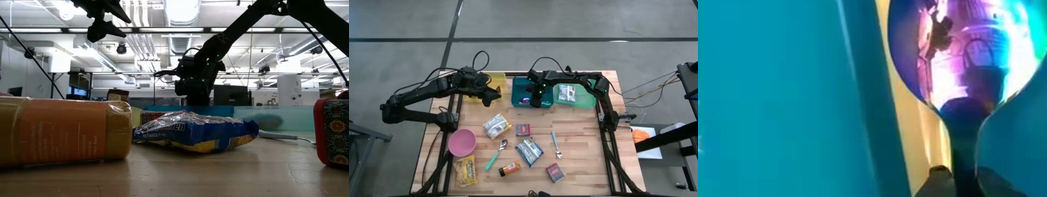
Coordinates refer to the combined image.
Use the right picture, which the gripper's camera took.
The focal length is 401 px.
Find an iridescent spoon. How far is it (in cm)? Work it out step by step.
Location: (969, 15)
Edges: (889, 35), (1021, 90)
Size in the image = sqrt((1021 - 889)^2 + (90 - 35)^2) = 143 px
Real size: about 3.5 cm
Depth = focal length * real size / size in the image = 401 * 3.5 / 143 = 9.8 cm
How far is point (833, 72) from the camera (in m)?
0.134
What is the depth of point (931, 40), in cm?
9.5
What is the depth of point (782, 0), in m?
0.138
